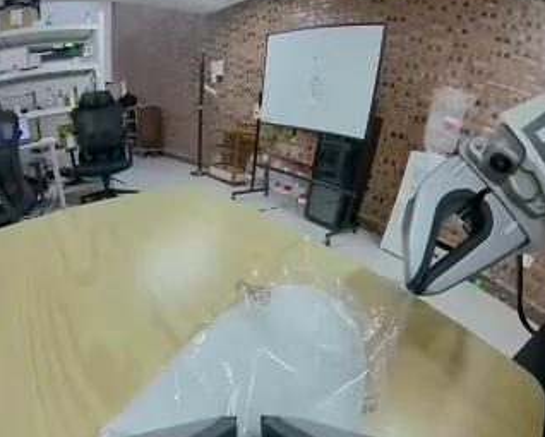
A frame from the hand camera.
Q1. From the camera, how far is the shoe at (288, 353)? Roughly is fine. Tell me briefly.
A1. Somewhere near 15 centimeters.

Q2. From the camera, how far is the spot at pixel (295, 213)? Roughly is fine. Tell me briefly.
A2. Looks like 266 centimeters.

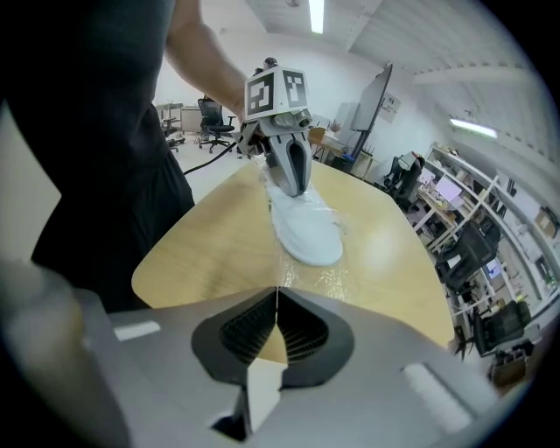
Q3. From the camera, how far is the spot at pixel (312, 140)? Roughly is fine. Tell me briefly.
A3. Somewhere near 107 centimeters.

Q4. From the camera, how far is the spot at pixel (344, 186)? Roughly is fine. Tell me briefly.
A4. Looks like 40 centimeters.

